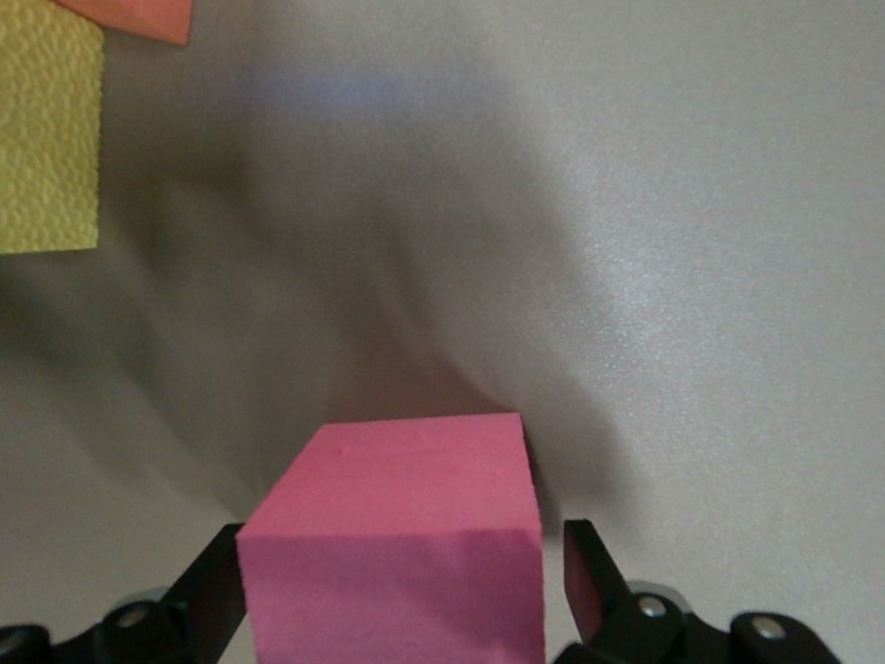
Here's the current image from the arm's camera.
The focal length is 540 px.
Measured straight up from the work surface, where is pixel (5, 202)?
0.027 m
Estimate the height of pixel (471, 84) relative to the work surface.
0.000 m
